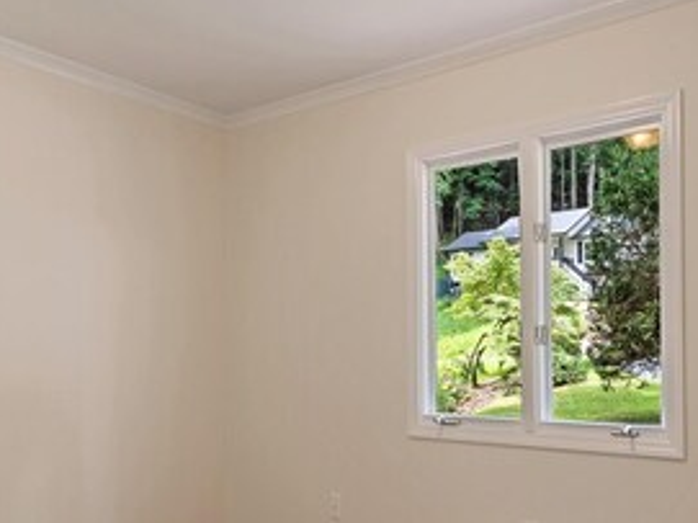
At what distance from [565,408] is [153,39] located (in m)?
2.26

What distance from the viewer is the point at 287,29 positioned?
120 inches

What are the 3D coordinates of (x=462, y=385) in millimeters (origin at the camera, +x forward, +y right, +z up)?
(3203, 506, -561)

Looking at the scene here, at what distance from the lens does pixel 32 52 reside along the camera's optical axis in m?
3.27

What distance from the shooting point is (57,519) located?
313 cm

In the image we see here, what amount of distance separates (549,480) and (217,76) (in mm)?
2340

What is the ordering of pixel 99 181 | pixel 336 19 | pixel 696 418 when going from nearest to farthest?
pixel 696 418, pixel 336 19, pixel 99 181

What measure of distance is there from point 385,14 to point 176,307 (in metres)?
1.79

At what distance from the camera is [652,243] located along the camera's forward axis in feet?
8.98

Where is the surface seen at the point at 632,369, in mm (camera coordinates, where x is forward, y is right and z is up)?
(2737, 1079, -421)

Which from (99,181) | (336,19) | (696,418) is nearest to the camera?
(696,418)

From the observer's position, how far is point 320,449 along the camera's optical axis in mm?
3534

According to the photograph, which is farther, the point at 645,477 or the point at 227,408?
the point at 227,408

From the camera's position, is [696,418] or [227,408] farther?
[227,408]

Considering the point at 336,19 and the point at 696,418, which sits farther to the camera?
the point at 336,19

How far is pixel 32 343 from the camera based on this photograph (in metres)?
3.15

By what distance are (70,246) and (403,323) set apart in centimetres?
154

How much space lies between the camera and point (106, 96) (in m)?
3.57

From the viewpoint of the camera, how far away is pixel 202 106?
13.1 ft

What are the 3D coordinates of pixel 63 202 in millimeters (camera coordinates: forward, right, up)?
(3334, -1270, 245)

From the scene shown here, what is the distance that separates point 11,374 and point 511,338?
6.90 feet

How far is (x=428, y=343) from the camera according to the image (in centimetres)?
330

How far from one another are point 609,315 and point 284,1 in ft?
5.57
